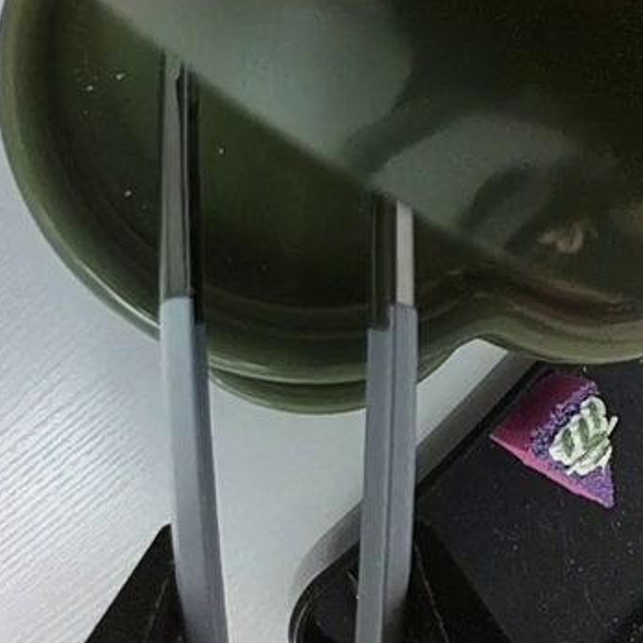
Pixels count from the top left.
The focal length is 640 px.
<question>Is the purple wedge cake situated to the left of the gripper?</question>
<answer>No.</answer>
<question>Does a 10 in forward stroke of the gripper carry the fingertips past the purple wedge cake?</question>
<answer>Yes.</answer>
